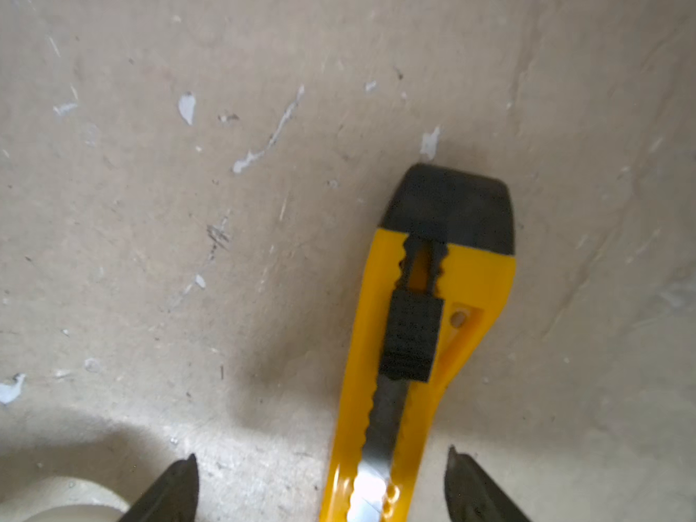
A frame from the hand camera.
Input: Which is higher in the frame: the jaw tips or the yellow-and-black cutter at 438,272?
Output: the yellow-and-black cutter at 438,272
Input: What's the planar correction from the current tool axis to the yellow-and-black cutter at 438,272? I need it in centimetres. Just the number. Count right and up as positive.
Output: (3.1, 4.7)
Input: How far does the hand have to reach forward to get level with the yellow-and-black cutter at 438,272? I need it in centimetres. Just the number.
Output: 2.3
